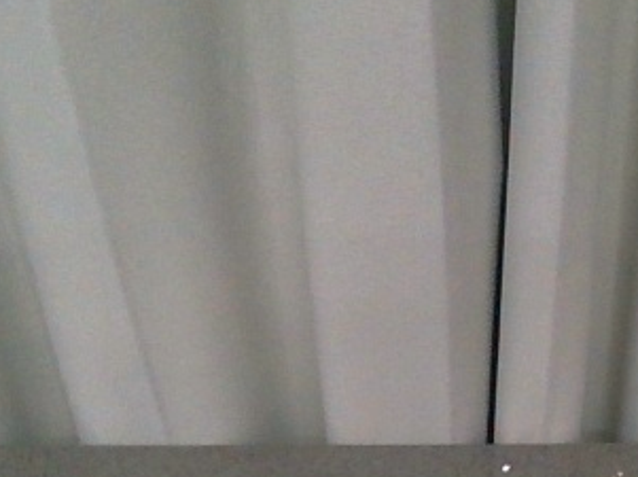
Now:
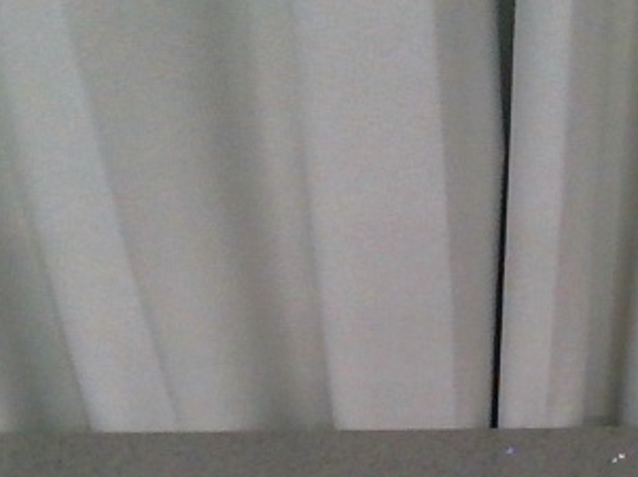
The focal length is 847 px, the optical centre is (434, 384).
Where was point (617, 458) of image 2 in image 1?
out of view
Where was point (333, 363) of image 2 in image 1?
[327, 376]
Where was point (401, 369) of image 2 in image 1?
[396, 383]
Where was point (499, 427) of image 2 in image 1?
[495, 442]
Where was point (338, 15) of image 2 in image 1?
[333, 22]
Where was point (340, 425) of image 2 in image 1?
[333, 439]
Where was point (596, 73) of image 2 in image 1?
[598, 83]
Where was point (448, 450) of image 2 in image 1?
[443, 466]
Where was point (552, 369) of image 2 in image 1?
[550, 384]
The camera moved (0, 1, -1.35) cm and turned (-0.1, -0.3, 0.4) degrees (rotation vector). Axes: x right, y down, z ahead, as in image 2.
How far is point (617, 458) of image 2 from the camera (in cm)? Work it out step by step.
Same point in image 1: out of view, so can't triangulate
Depth by eye ≈ 62.2 cm
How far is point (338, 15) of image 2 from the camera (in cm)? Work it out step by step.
Same point in image 1: (333, 22)
Lens distortion: small
Corrected for the turn = (333, 22) rotated by (0.1, 0.3, -0.4) degrees = (335, 21)
Parallax in y = 21 − 15 = 6 px, too small to triangulate
Depth by eye ≈ 50.0 cm
